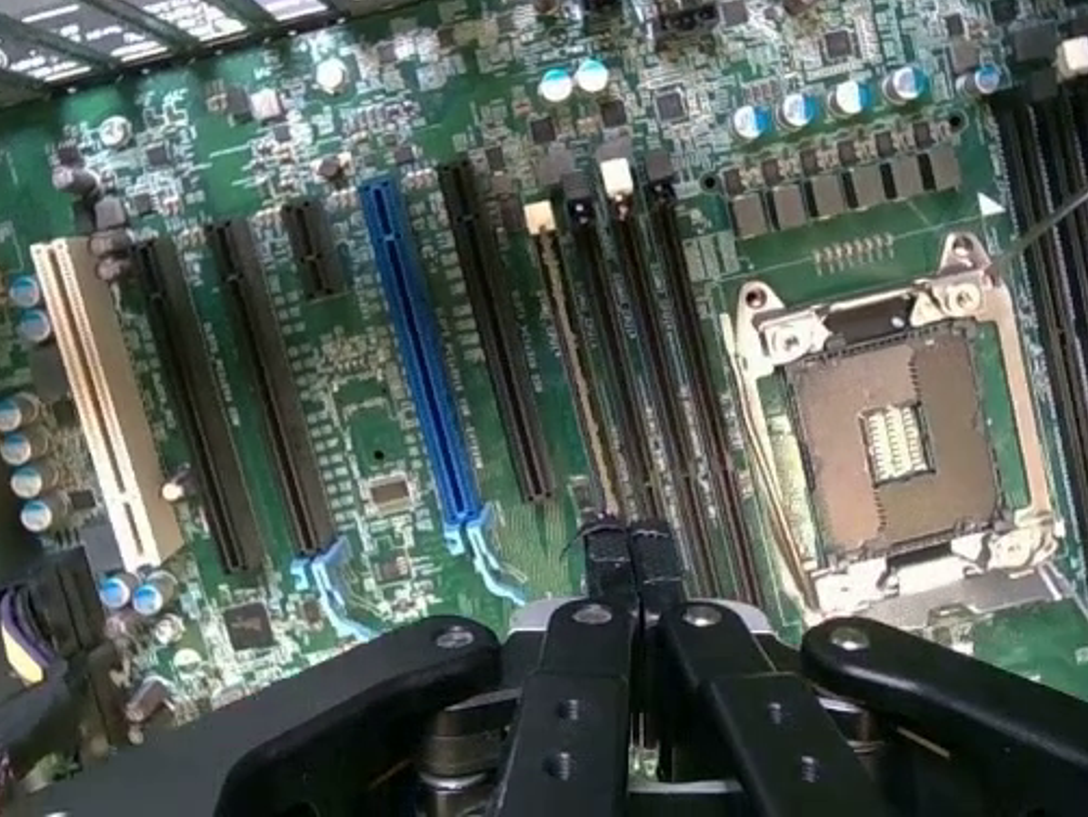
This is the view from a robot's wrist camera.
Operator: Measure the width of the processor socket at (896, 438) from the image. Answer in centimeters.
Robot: 7.7 cm
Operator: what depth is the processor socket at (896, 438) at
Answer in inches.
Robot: 8.9 in
